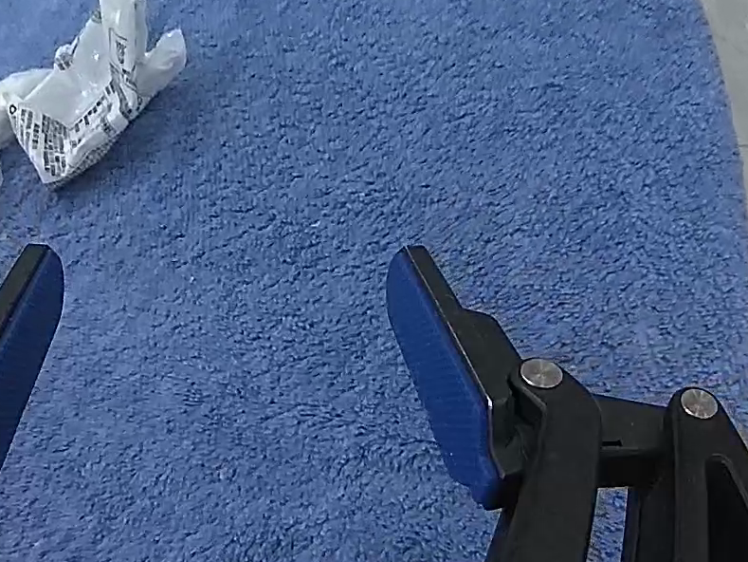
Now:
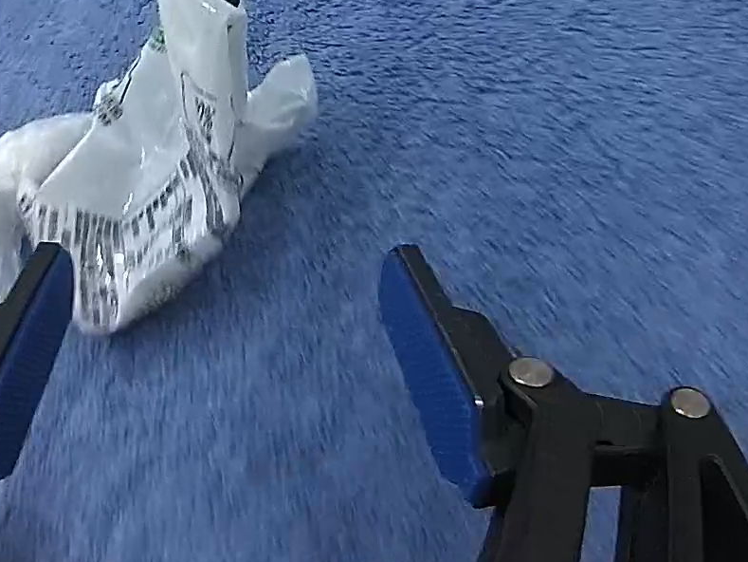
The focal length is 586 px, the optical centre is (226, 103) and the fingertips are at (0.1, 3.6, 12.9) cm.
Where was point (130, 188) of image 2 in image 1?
[75, 107]
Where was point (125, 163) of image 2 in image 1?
[73, 93]
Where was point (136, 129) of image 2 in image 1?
[77, 68]
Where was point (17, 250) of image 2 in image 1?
[2, 148]
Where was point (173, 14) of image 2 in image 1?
[107, 0]
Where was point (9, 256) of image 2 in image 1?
out of view
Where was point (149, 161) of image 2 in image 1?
[88, 92]
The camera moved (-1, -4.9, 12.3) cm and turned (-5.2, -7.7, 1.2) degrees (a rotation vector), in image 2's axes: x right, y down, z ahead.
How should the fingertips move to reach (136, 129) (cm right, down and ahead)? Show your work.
Same point in image 1: (77, 68)
Lens distortion: small
Without the rotation = (77, 68) rotated by (5.2, 7.7, -1.2) degrees = (156, 18)
Disparity in y = 18 - 129 = -111 px
Pixels from centre = 18 - 103 = -85 px
Depth = (focal length * move down - pixels from centre * move ahead) / disparity = (586 * (-4.9) - (-85) * 12.3) / (-111) = (-2871.4 - (-1045.5)) / (-111) = -1825.9 / (-111) = 16.4 cm
Right of the camera = (x - centre x) * depth / focal length = (136 - 226) * 16.4 / 586 = -2.5 cm
Down from the camera = (y - centre y) * depth / focal length = (129 - 103) * 16.4 / 586 = 0.7 cm
Offset = (right, down, depth) - fingertips = (-2.5, 0.7, 16.4) - (0.1, 3.6, 12.9) = (-2.6, -2.9, 3.5) cm
Between the fingers? no
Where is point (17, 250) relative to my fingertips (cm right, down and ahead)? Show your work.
Same point in image 1: (2, 148)
Lens distortion: large, but it has little effect on this depth
Without the rotation = (2, 148) rotated by (5.2, 7.7, -1.2) degrees = (89, 98)
Disparity in y = 98 - 250 = -152 px
Pixels from centre = 98 - 103 = -5 px
Depth = (focal length * move down - pixels from centre * move ahead) / disparity = (586 * (-4.9) - (-5) * 12.3) / (-152) = (-2871.4 - (-61.5)) / (-152) = -2809.9 / (-152) = 18.5 cm
Right of the camera ≈ -7.1 cm
Down from the camera ≈ 5.0 cm
Offset = (right, down, depth) - fingertips = (-7.1, 5.0, 18.5) - (0.1, 3.6, 12.9) = (-7.2, 1.4, 5.6) cm
Between the fingers? no
